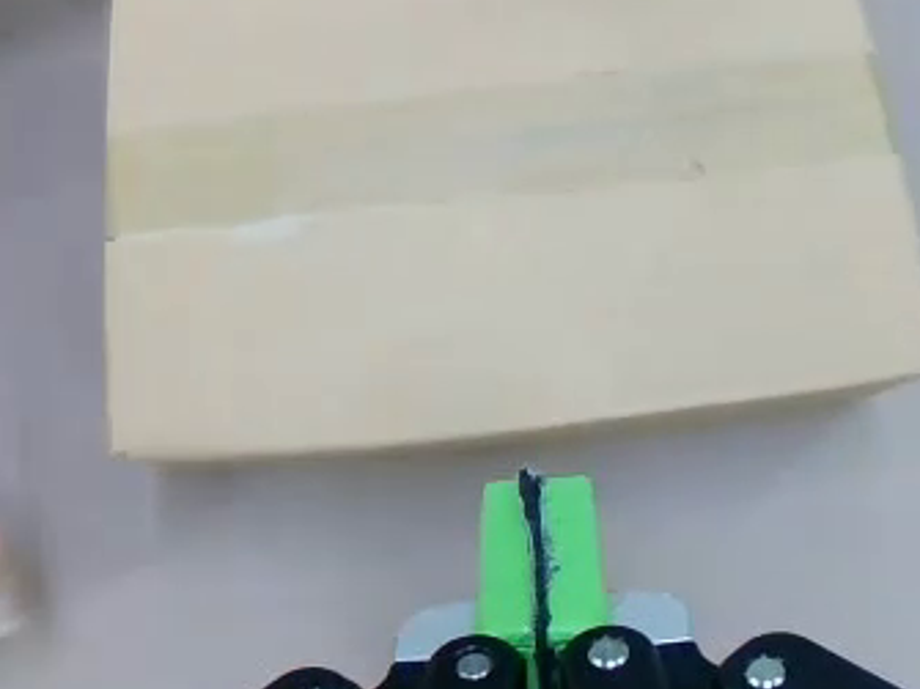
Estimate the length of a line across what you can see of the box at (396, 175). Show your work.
Real size ≈ 34.4 cm
Endpoints: (107, 211), (881, 116)
Size in the image = √((881 − 107)² + (211 − 116)²) = 780 px
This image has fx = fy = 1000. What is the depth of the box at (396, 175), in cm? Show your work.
Depth = focal length × real size / size in the image = 1000 × 34.4 / 780 = 44.1 cm
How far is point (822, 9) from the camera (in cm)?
42.4
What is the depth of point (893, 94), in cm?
51.7
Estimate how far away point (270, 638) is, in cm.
47.5
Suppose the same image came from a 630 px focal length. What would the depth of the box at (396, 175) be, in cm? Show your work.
Depth = focal length × real size / size in the image = 630 × 34.4 / 780 = 27.8 cm
